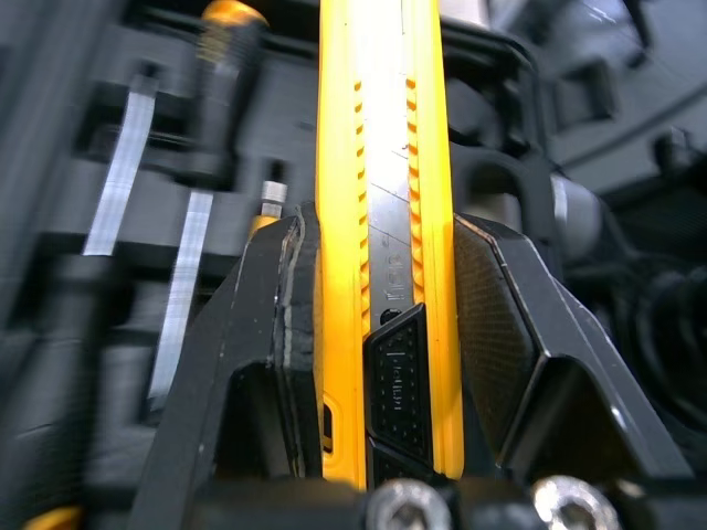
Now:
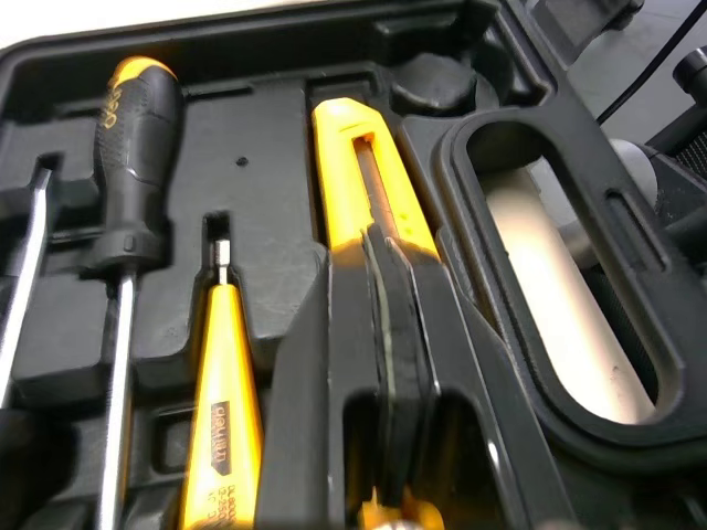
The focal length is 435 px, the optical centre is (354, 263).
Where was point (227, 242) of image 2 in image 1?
[280, 185]
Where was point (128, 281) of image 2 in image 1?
[199, 191]
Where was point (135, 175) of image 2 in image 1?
[221, 110]
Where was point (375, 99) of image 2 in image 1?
hidden
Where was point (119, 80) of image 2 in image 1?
[219, 19]
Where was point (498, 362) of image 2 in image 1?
on the gripper
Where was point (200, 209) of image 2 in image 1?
[263, 154]
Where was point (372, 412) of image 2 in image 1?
on the gripper
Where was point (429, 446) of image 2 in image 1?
on the gripper
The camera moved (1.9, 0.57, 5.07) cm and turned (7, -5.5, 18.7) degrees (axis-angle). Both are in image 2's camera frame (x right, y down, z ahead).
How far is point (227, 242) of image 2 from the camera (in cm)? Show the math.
Match in image 1: (280, 185)
Lens distortion: small
Corrected for the turn = (280, 185) rotated by (-7, 5.5, -18.7) degrees = (310, 259)
Disparity in x = 310 - 227 = 83 px
Pixels from centre = 310 - 354 = -44 px
Depth = (focal length * move right - pixels from centre * move ahead) / disparity = (435 * 1.9 - (-44) * 5.07) / 83 = (826.5 - (-223.08)) / 83 = 1049.58 / 83 = 12.6 cm
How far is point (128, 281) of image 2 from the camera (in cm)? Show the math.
Match in image 1: (199, 191)
Lens distortion: small
Corrected for the turn = (199, 191) rotated by (-7, 5.5, -18.7) degrees = (239, 290)
Disparity in x = 239 - 128 = 111 px
Pixels from centre = 239 - 354 = -115 px
Depth = (focal length * move right - pixels from centre * move ahead) / disparity = (435 * 1.9 - (-115) * 5.07) / 111 = (826.5 - (-583.05)) / 111 = 1409.55 / 111 = 12.7 cm
